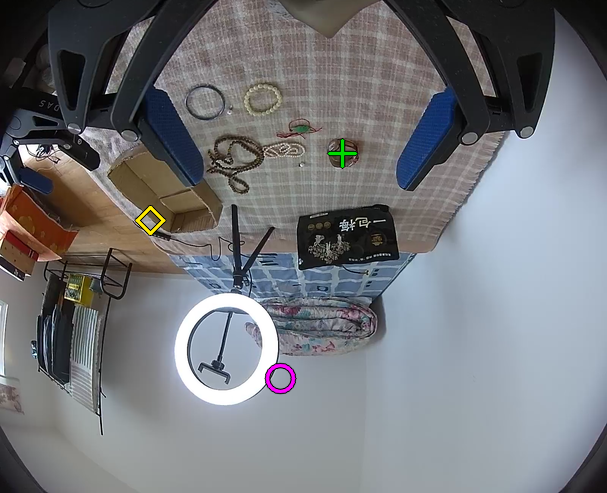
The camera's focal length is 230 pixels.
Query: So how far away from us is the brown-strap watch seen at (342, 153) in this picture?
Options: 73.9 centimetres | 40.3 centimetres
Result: 40.3 centimetres
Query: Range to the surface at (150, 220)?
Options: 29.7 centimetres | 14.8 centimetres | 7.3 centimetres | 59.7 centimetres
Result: 59.7 centimetres
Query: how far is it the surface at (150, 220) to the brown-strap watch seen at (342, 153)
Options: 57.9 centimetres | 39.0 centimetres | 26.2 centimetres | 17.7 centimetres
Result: 57.9 centimetres
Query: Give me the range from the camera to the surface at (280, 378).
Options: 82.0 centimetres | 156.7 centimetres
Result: 156.7 centimetres
